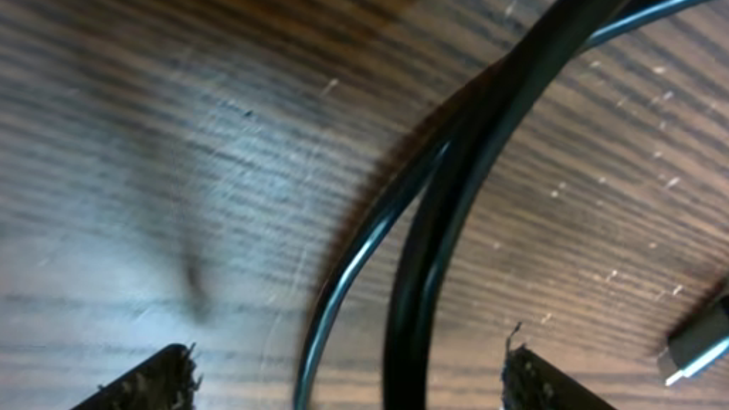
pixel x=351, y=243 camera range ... 9.3 cm.
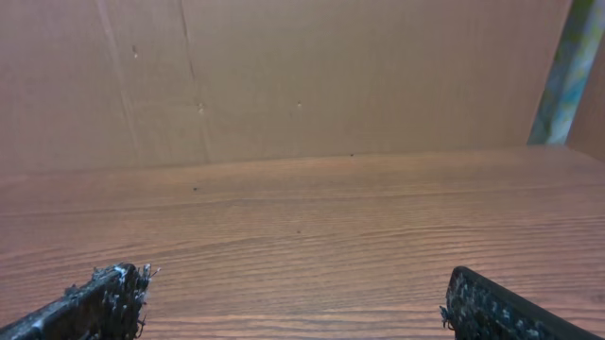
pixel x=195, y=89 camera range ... 58.1 cm.
